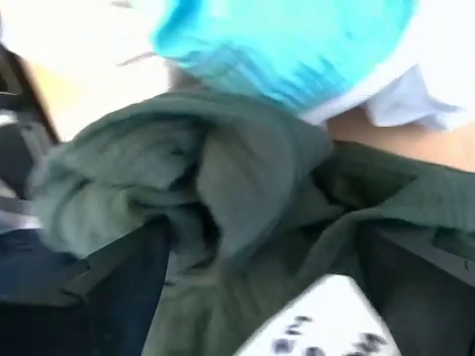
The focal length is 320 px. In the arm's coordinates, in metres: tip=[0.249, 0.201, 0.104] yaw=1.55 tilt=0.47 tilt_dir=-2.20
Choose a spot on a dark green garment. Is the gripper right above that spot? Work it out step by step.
Dark green garment: pixel (248, 178)
Where the gripper would land: (269, 233)
Gap right in the image ≈ -0.005 m
Gap up in the image ≈ 0.020 m
Image right, in the arm's axes = (cos(yaw), sin(yaw)) = (cos(1.55), sin(1.55)) = (0.021, 1.000)
Image up, in the arm's axes = (-sin(yaw), cos(yaw)) = (-1.000, 0.021)
Move = gap right × image right + gap up × image up = -0.005 × (0.021, 1.000) + 0.020 × (-1.000, 0.021) = (-0.020, -0.005) m
New position = tip + move = (0.249, 0.201) + (-0.020, -0.005) = (0.229, 0.196) m
Distance to move = √((-0.020)² + (-0.005)²) = 0.021 m
Lined up (within 0.02 m)? 0.021 ≥ 0.02, so no
